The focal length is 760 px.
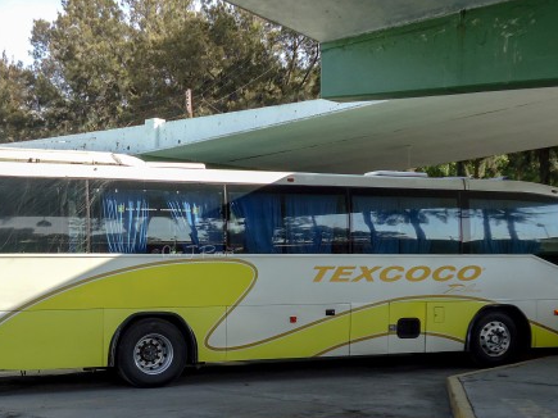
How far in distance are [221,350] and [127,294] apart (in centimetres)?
168

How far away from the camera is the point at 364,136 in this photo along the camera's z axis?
65.8 ft

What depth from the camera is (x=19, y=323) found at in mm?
10212

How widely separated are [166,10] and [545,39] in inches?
1835

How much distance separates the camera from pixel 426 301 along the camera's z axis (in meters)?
12.6

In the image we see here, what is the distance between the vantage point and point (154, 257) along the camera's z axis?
1110cm

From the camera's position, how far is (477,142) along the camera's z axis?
2205 centimetres

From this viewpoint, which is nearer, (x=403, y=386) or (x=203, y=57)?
(x=403, y=386)

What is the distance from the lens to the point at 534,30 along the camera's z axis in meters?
8.82

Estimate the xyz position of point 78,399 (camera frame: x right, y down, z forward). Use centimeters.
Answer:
(-268, 255, 1003)

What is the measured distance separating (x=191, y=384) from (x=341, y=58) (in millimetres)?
5317

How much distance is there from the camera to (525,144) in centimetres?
2267

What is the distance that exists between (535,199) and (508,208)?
60 cm

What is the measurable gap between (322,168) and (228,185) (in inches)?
586

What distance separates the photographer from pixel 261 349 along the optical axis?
1164 cm

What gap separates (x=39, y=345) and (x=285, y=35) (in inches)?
1444

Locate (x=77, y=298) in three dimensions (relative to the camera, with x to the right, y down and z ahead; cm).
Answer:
(-283, 125, 1055)

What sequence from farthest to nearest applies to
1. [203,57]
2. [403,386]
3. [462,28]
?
1. [203,57]
2. [403,386]
3. [462,28]

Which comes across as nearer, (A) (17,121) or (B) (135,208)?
(B) (135,208)

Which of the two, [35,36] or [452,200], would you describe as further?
[35,36]

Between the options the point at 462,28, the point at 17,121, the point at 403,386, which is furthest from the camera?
the point at 17,121

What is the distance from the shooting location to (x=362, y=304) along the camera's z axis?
40.2 ft

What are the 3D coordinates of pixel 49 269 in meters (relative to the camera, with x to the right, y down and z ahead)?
(-3.20, 0.85, 10.47)
